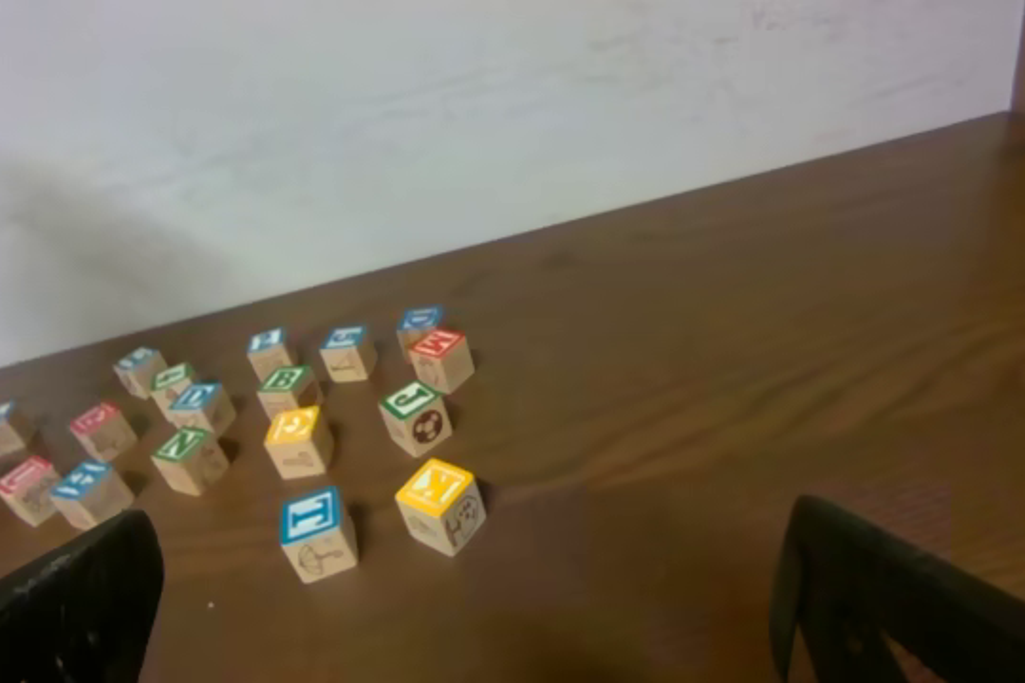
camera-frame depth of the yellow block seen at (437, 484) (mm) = 301
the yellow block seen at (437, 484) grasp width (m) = 0.028
